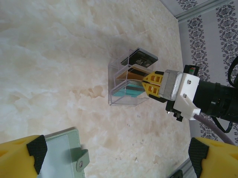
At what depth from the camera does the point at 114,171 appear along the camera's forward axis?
1.052 ft

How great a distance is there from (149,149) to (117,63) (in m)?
0.272

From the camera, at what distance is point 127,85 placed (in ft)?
1.021

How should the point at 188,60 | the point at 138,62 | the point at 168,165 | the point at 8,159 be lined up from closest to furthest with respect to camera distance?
1. the point at 8,159
2. the point at 138,62
3. the point at 168,165
4. the point at 188,60

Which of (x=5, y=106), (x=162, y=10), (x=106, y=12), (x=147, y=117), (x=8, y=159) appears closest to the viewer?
(x=8, y=159)

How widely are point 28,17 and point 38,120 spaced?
0.533 ft

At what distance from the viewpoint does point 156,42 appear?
0.559m

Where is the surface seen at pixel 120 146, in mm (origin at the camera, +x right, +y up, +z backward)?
(9, -134, -343)

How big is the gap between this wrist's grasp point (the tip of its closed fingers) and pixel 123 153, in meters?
0.282

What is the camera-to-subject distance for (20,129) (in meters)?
0.201

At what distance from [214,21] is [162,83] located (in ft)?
2.366

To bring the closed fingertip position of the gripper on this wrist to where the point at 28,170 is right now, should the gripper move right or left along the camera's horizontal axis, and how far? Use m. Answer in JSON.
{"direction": "left", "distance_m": 0.048}

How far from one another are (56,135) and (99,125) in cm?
9.6

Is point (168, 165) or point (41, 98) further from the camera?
point (168, 165)

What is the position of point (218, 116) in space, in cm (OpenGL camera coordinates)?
(16.8, -4.4, -24.0)

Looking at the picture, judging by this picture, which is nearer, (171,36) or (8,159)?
(8,159)

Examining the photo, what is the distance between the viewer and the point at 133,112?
0.397m

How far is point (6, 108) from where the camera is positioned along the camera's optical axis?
0.193 m

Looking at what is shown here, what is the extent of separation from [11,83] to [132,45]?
12.76 inches

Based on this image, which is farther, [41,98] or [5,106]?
[41,98]

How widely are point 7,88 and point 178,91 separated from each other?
23.5 centimetres

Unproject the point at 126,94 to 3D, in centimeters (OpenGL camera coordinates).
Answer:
(2.3, -1.1, -34.7)

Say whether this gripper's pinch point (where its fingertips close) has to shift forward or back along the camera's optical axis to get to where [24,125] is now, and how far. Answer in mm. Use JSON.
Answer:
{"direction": "forward", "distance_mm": 112}

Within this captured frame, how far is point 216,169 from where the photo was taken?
0.070 m

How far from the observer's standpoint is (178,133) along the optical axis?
0.609 meters

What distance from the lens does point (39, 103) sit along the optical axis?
224 millimetres

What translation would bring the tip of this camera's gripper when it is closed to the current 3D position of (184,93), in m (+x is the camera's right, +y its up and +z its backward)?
(0.094, 0.030, -0.110)
